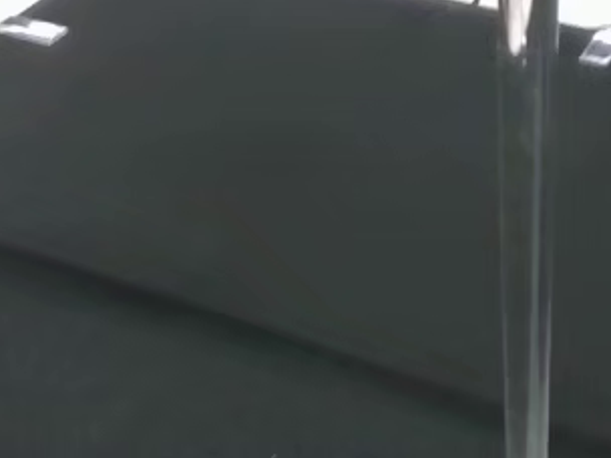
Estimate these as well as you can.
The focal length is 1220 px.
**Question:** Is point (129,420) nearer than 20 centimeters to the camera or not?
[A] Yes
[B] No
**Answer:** [B] No

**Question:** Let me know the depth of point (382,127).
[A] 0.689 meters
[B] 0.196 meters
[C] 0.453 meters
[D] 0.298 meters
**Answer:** [A] 0.689 meters

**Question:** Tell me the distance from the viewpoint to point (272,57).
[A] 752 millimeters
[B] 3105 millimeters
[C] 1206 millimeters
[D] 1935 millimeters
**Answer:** [A] 752 millimeters

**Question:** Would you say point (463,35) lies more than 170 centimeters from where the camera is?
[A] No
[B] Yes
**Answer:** [A] No

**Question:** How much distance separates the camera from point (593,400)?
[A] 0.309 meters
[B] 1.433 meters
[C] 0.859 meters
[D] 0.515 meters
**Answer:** [D] 0.515 meters

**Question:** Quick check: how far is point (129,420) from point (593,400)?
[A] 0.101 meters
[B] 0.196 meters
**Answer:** [B] 0.196 meters

